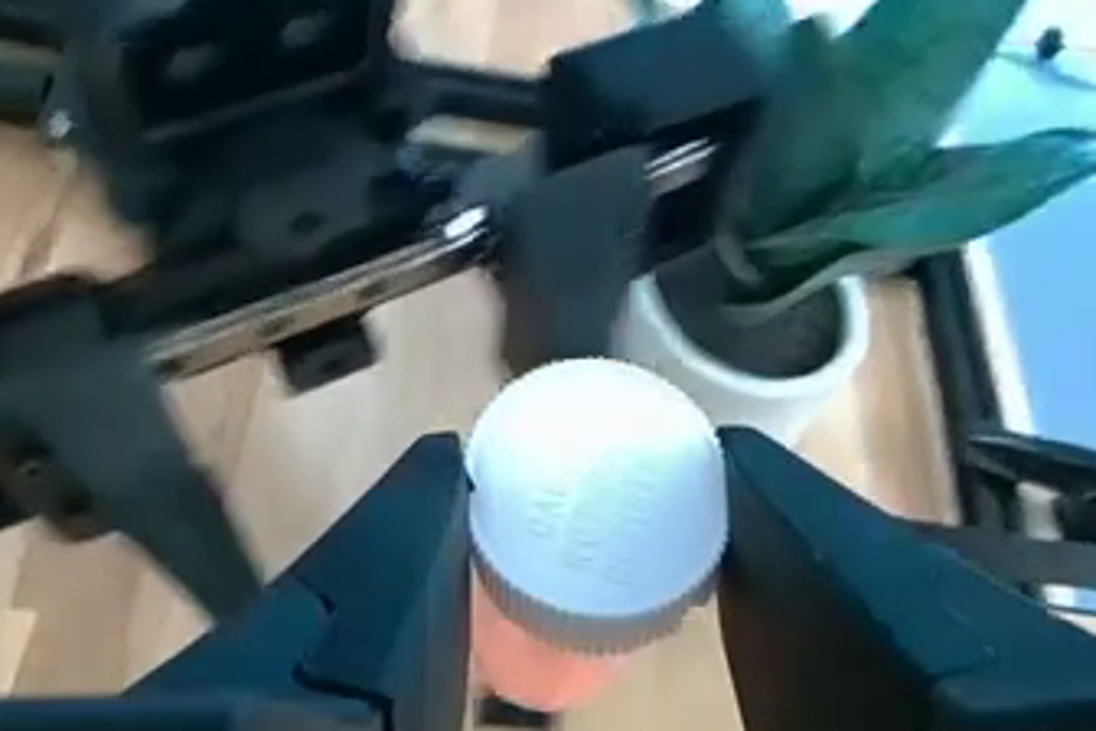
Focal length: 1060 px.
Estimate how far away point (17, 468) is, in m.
0.17
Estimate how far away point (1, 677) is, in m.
0.36
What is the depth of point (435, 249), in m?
0.21
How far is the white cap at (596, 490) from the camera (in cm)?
10.2
